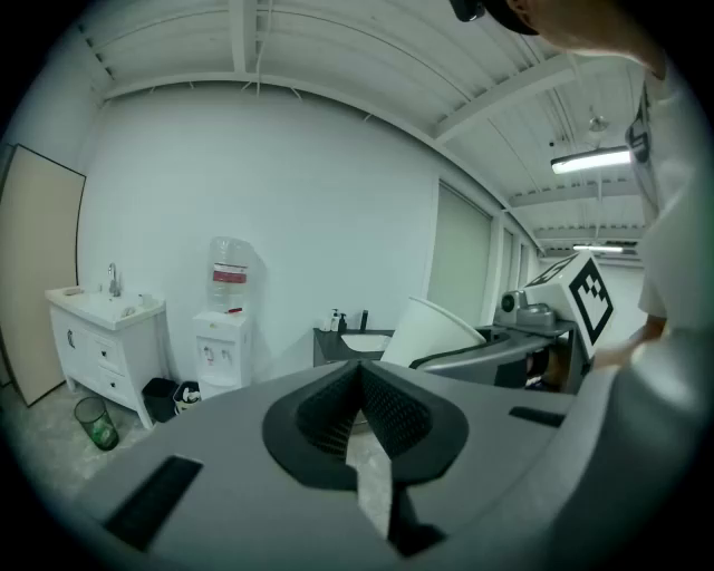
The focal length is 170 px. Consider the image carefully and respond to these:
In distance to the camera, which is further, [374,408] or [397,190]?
[397,190]

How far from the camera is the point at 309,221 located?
46.05 inches

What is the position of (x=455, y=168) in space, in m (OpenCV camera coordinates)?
(1.244, -1.460, 1.713)

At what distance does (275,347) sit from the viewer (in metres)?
1.16

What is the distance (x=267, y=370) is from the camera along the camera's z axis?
1145 mm

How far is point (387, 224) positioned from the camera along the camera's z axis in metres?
1.41

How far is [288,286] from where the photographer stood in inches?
45.72

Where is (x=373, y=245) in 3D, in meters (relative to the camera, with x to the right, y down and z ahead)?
(0.130, -0.318, 1.381)

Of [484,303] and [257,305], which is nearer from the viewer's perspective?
[257,305]

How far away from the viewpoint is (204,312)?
80.4 centimetres

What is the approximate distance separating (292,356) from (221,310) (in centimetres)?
64.0

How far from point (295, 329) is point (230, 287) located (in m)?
0.56

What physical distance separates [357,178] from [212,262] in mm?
1217

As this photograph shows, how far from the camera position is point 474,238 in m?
2.15

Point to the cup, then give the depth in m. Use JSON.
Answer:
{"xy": [430, 332], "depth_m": 0.120}

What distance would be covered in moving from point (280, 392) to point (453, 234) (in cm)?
234.7

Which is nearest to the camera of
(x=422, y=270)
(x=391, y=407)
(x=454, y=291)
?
(x=391, y=407)

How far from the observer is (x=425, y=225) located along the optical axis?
1576mm
